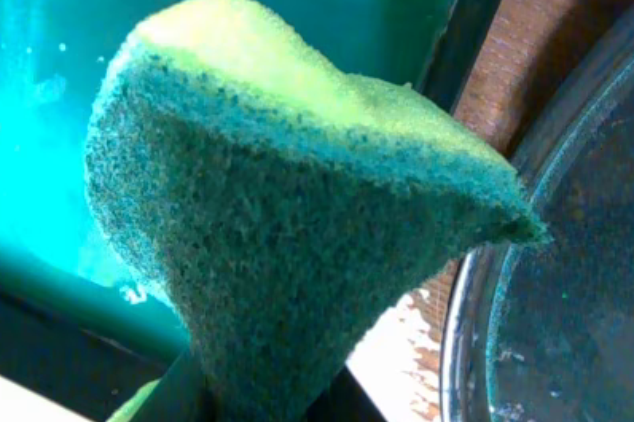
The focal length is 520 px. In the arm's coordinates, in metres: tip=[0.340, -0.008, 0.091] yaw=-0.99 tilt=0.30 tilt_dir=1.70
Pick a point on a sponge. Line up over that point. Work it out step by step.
Sponge: pixel (293, 190)
Where the gripper would land: (254, 359)
Gap right in the picture ≈ 0.010 m
Gap up in the picture ≈ 0.041 m
Picture right, in the arm's axes = (cos(yaw), sin(yaw)) = (cos(-0.99), sin(-0.99)) = (0.549, -0.836)
Picture up, in the arm's axes = (-sin(yaw), cos(yaw)) = (0.836, 0.549)
Move = gap right · picture right + gap up · picture up = 0.010 · (0.549, -0.836) + 0.041 · (0.836, 0.549) = (0.040, 0.014) m
Target = tip + move = (0.340, -0.008) + (0.040, 0.014) = (0.380, 0.006) m
Length of the move = √(0.040² + 0.014²) = 0.042 m
Lined up already (within 0.02 m)? 0.042 ≥ 0.02, so no
